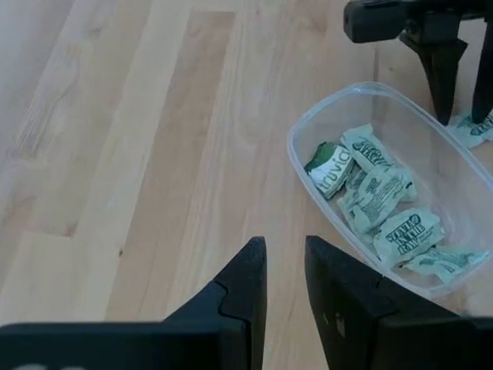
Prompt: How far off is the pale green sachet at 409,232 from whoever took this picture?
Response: Approx. 24.0 centimetres.

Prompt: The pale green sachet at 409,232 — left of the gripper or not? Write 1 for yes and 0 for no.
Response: 0

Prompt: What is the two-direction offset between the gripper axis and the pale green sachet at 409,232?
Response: Right by 10.4 centimetres, down by 5.6 centimetres.

